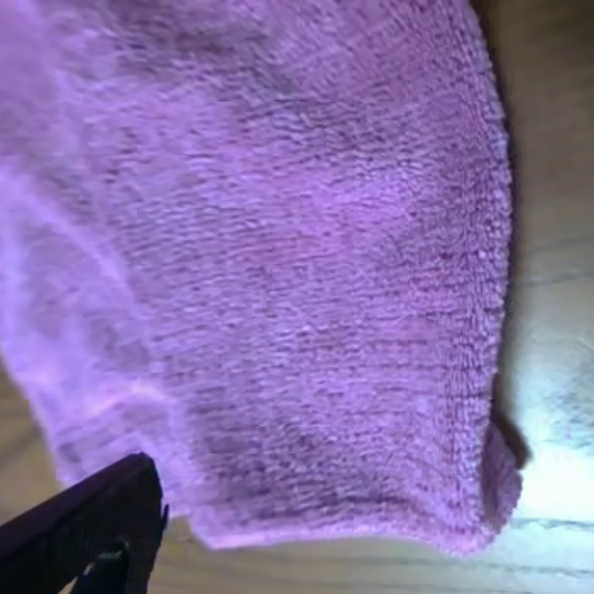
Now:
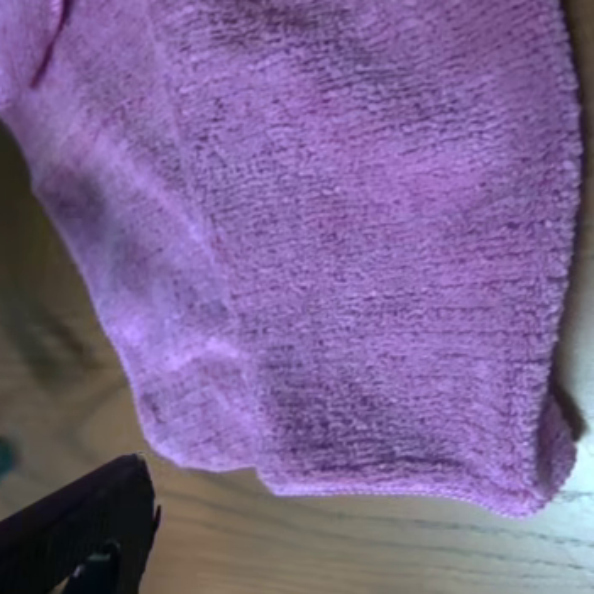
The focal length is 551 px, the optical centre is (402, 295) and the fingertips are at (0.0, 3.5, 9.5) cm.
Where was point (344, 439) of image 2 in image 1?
[282, 483]
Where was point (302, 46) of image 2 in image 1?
[217, 73]
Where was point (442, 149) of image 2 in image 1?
[370, 179]
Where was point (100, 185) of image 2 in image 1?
[1, 220]
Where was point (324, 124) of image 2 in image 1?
[245, 154]
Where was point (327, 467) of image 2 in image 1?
[266, 515]
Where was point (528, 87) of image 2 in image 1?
[455, 115]
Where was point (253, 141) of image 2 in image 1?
[169, 173]
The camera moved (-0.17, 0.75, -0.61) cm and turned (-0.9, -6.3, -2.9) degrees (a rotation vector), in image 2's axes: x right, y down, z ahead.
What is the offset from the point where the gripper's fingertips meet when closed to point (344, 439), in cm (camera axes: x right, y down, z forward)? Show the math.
In image 1: (282, 483)
Lens distortion: small
With the camera's turn undone = (282, 483) rotated by (0.9, 6.3, 2.9) degrees = (336, 465)
Shift in y = 465 - 439 = 26 px
Pixels from centre = 465 - 295 = 170 px
Depth = (focal length * move down - pixels from centre * move ahead) / shift = (551 * 0.75 - 170 * (-0.61)) / 26 = (413.25 - (-103.7)) / 26 = 516.95 / 26 = 19.9 cm
Right of the camera = (x - centre x) * depth / focal length = (344 - 402) * 19.9 / 551 = -2.1 cm
Down from the camera = (y - centre y) * depth / focal length = (439 - 295) * 19.9 / 551 = 5.2 cm
Offset = (right, down, depth) - fingertips = (-2.1, 5.2, 19.9) - (0.0, 3.5, 9.5) = (-2.1, 1.7, 10.4) cm
Between the fingers? no
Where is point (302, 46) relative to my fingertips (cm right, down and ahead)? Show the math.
In image 1: (217, 73)
Lens distortion: small
With the camera's turn undone = (217, 73) rotated by (0.9, 6.3, 2.9) degrees = (293, 62)
Shift in y = 62 - 46 = 16 px
Pixels from centre = 62 - 295 = -233 px
Depth = (focal length * move down - pixels from centre * move ahead) / shift = (551 * 0.75 - (-233) * (-0.61)) / 16 = (413.25 - 142.13) / 16 = 271.12 / 16 = 16.9 cm
Right of the camera = (x - centre x) * depth / focal length = (302 - 402) * 16.9 / 551 = -3.1 cm
Down from the camera = (y - centre y) * depth / focal length = (46 - 295) * 16.9 / 551 = -7.6 cm
Offset = (right, down, depth) - fingertips = (-3.1, -7.6, 16.9) - (0.0, 3.5, 9.5) = (-3.1, -11.1, 7.4) cm
Between the fingers? no
